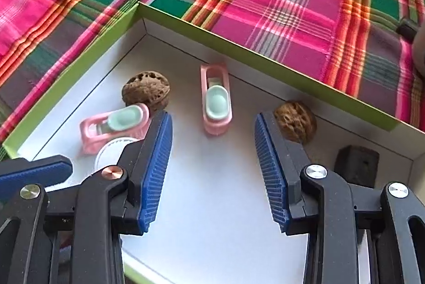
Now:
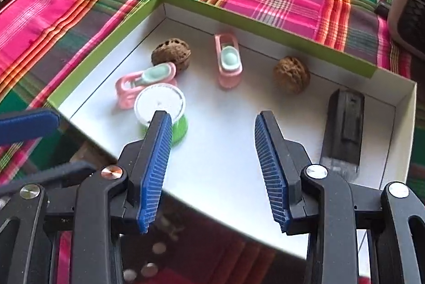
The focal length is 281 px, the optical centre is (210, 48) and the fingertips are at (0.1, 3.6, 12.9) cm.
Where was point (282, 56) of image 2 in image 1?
[284, 98]
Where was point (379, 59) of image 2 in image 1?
[399, 95]
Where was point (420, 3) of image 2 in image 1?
out of view
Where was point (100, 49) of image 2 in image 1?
[69, 73]
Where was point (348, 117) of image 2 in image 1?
[358, 178]
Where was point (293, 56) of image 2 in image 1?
[297, 102]
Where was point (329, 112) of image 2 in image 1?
[336, 166]
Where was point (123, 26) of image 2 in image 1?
[95, 46]
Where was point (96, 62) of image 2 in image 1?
[64, 91]
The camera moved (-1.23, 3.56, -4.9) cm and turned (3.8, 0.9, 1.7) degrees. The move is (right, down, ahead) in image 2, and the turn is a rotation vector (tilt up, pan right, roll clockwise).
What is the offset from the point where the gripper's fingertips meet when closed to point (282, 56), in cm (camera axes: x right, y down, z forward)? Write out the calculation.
Match in image 1: (284, 98)
Lens distortion: small
Corrected for the turn = (284, 98) rotated by (-3.8, -0.9, -1.7) degrees = (282, 115)
Disparity in y = 115 - 56 = 59 px
Pixels from centre = 115 - 48 = 67 px
Depth = (focal length * move down - pixels from centre * move ahead) / disparity = (281 * 3.56 - 67 * (-4.9)) / 59 = (1000.36 - (-328.3)) / 59 = 1328.66 / 59 = 22.5 cm
Right of the camera = (x - centre x) * depth / focal length = (282 - 210) * 22.5 / 281 = 5.8 cm
Down from the camera = (y - centre y) * depth / focal length = (56 - 48) * 22.5 / 281 = 0.6 cm
From the fingertips = (right, down, depth) - fingertips = (5.8, 0.6, 22.5) - (0.1, 3.6, 12.9) = (5.7, -3.0, 9.6) cm
If I closed now, would that point be between the fingertips? no
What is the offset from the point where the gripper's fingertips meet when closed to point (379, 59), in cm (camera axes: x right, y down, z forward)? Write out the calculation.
Match in image 1: (399, 95)
Lens distortion: too large to triangulate
Estimated depth: about 23.7 cm
Right of the camera: about 16.4 cm
Down from the camera: about 1.0 cm
From the fingertips = (right, down, depth) - fingertips = (16.4, 1.0, 23.7) - (0.1, 3.6, 12.9) = (16.3, -2.6, 10.8) cm
If I closed now, would that point be between the fingertips? no
